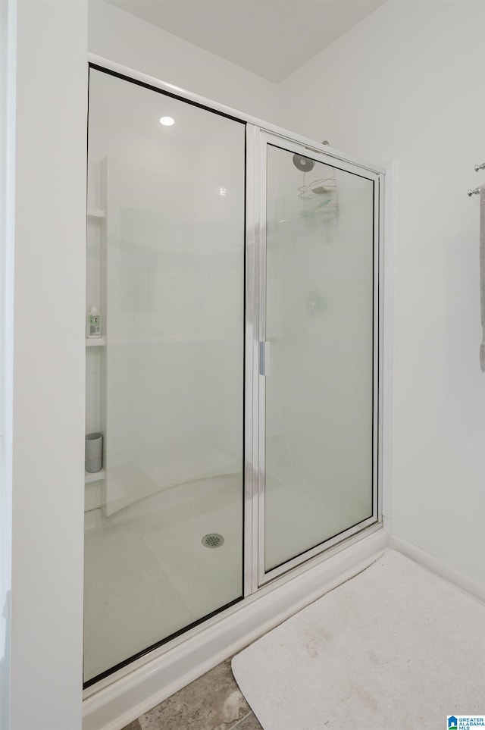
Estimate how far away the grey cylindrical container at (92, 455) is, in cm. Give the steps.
Edge pixels: (94, 432), (94, 473)
Actual span ≈ 12.4 cm
Apparent span = 473 − 432 = 41 px
Focal length ≈ 370 px
Depth = focal length × actual span ÷ apparent span = 370 × 12.4 ÷ 41 = 111.9 cm
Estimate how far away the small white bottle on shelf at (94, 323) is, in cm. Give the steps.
Edge pixels: (93, 305), (93, 338)
Actual span ≈ 9.7 cm
Apparent span = 338 − 305 = 33 px
Depth = focal length × actual span ÷ apparent span = 370 × 9.7 ÷ 33 = 108.8 cm
